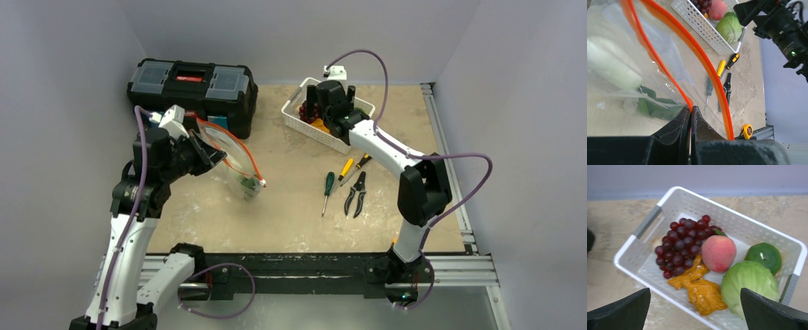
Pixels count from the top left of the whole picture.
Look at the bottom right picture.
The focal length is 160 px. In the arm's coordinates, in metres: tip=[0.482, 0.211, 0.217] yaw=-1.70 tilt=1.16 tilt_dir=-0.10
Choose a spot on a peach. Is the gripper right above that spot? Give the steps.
Peach: pixel (718, 253)
Spot straight below the gripper: (700, 308)
Error right in the image ≈ 0.037 m
Error up in the image ≈ 0.093 m
Image right, in the arm's axes = (cos(yaw), sin(yaw)) = (cos(-1.70), sin(-1.70)) = (-0.129, -0.992)
Image up, in the arm's axes = (-sin(yaw), cos(yaw)) = (0.992, -0.129)
Move = error right × image right + error up × image up = 0.037 × (-0.129, -0.992) + 0.093 × (0.992, -0.129) = (0.087, -0.049) m
New position = tip + move = (0.482, 0.211) + (0.087, -0.049) = (0.569, 0.162) m
Length of the move = √(0.087² + (-0.049)²) = 0.100 m
Lined up (within 0.02 m)? 0.100 ≥ 0.02, so no
